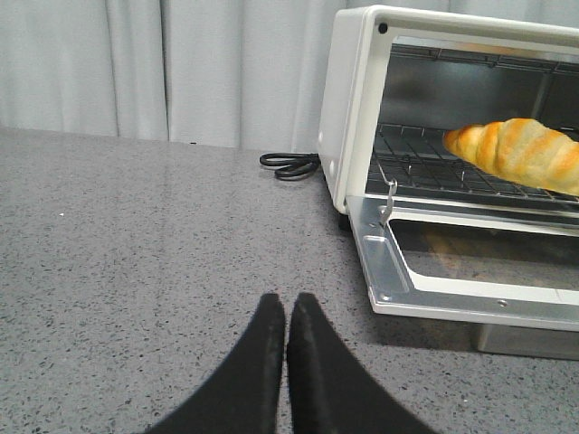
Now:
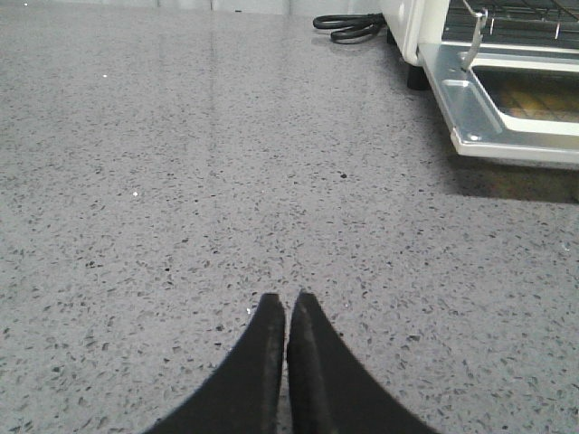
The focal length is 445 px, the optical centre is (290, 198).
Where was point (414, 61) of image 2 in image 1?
[343, 210]
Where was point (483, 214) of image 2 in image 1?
[397, 365]
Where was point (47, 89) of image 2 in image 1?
[4, 229]
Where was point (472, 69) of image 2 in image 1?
[389, 223]
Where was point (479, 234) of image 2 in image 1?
[393, 386]
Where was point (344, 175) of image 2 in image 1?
hidden
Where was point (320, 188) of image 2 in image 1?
hidden
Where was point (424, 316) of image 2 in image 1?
out of view
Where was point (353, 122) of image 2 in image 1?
[290, 265]
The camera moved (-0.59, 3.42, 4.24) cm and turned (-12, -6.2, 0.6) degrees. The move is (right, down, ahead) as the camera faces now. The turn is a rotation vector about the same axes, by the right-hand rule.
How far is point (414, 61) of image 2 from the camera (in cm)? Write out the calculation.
In image 1: (343, 210)
Lens distortion: small
Corrected for the turn = (343, 210) rotated by (12, 6.2, -0.6) degrees = (394, 114)
Disparity in y = 114 - 61 = 53 px
Pixels from centre = 114 - 198 = -84 px
Depth = (focal length · move down - pixels from centre · move ahead) / disparity = (445 · 3.42 - (-84) · 4.24) / 53 = (1521.9 - (-356.16)) / 53 = 1878.06 / 53 = 35.4 cm
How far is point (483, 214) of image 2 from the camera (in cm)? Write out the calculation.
In image 1: (397, 365)
Lens distortion: small
Corrected for the turn = (397, 365) rotated by (12, 6.2, -0.6) degrees = (444, 267)
Disparity in y = 267 - 214 = 53 px
Pixels from centre = 267 - 198 = 69 px
Depth = (focal length · move down - pixels from centre · move ahead) / disparity = (445 · 3.42 - 69 · 4.24) / 53 = (1521.9 - 292.56) / 53 = 1229.34 / 53 = 23.2 cm
